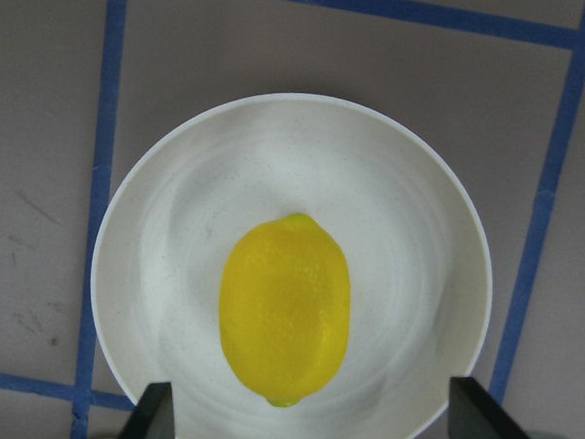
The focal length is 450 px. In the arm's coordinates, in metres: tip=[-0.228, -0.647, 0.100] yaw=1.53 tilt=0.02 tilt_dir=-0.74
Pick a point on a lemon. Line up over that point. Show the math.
Lemon: pixel (284, 308)
Where the gripper would land: (304, 355)
Error right in the image ~ -0.008 m
Error up in the image ~ 0.020 m
Image right, in the arm's axes = (cos(yaw), sin(yaw)) = (cos(1.53), sin(1.53)) = (0.041, 0.999)
Image up, in the arm's axes = (-sin(yaw), cos(yaw)) = (-0.999, 0.041)
Move = error right * image right + error up * image up = -0.008 * (0.041, 0.999) + 0.020 * (-0.999, 0.041) = (-0.020, -0.007) m
Goal = tip + move = (-0.228, -0.647) + (-0.020, -0.007) = (-0.248, -0.654) m
Distance to move = sqrt((-0.020)**2 + (-0.007)**2) = 0.021 m
Lined up to begin with (within 0.02 m)? 0.021 >= 0.02, so no
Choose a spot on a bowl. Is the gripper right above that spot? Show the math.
Bowl: pixel (258, 159)
Where the gripper would land: (304, 355)
Error right in the image ~ -0.020 m
Error up in the image ~ 0.083 m
Image right, in the arm's axes = (cos(yaw), sin(yaw)) = (cos(1.53), sin(1.53)) = (0.041, 0.999)
Image up, in the arm's axes = (-sin(yaw), cos(yaw)) = (-0.999, 0.041)
Move = error right * image right + error up * image up = -0.020 * (0.041, 0.999) + 0.083 * (-0.999, 0.041) = (-0.084, -0.017) m
Goal = tip + move = (-0.228, -0.647) + (-0.084, -0.017) = (-0.312, -0.664) m
Distance to move = sqrt((-0.084)**2 + (-0.017)**2) = 0.086 m
Lined up (within 0.02 m)? 0.086 >= 0.02, so no
